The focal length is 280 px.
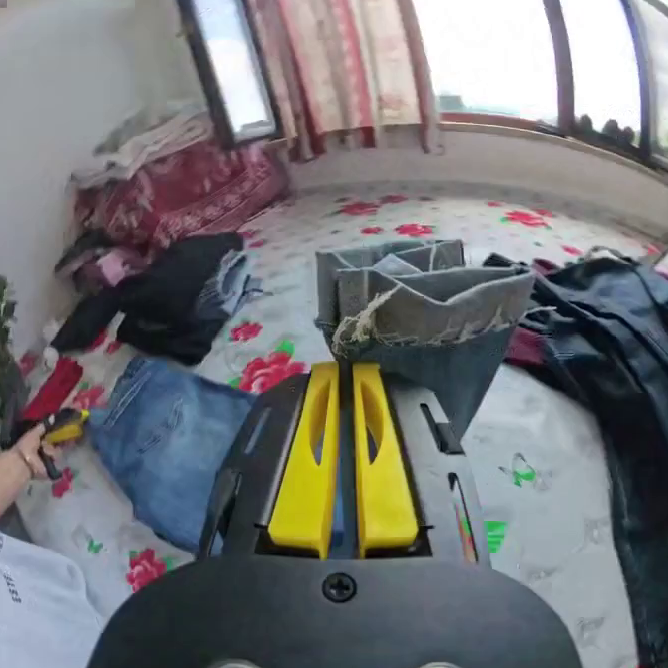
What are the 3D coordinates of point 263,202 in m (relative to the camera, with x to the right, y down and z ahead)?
(-0.356, -0.682, 1.365)

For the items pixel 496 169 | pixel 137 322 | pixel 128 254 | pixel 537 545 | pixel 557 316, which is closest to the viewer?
pixel 537 545

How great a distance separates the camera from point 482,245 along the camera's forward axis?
77.6cm

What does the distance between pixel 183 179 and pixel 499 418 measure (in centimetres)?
130.8

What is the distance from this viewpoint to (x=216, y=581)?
3.8 centimetres

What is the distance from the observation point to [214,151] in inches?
42.93

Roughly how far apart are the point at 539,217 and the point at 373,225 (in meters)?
0.707

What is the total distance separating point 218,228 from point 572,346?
1.279 meters

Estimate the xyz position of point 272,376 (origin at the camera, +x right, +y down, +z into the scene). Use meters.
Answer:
(-0.110, 0.074, 0.493)

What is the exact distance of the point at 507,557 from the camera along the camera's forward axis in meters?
0.214

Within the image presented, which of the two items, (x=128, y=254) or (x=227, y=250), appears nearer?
(x=227, y=250)

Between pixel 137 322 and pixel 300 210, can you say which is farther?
pixel 300 210

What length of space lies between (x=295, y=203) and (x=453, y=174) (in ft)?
2.595

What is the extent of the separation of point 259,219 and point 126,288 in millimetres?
842

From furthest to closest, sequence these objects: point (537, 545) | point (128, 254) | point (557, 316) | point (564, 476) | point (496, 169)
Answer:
point (496, 169) → point (128, 254) → point (557, 316) → point (564, 476) → point (537, 545)

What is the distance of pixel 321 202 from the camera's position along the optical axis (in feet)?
4.290

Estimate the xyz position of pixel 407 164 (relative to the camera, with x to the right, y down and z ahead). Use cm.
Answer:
(35.3, -83.4, 124.0)

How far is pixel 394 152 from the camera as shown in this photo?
1213 mm

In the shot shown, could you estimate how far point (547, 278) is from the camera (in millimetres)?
525

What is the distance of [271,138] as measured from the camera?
4.464ft

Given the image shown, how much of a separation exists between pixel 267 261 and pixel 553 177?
1.373 meters

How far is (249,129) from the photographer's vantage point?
1.229m

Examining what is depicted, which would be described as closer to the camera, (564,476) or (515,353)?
(564,476)
